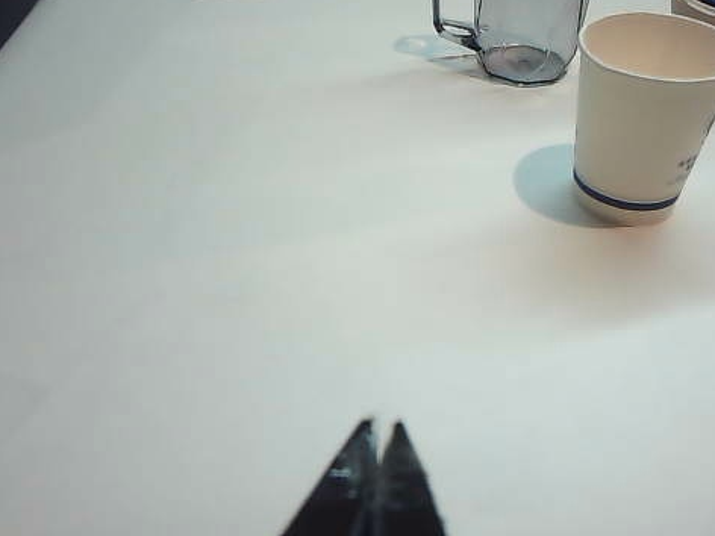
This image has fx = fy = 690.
> How far from the camera would you say the paper cup at <623, 161> is? In meters, please.
0.314 m
> Tell me which way, left or right, the TCP should go for the paper cup at <623, 161>.
right
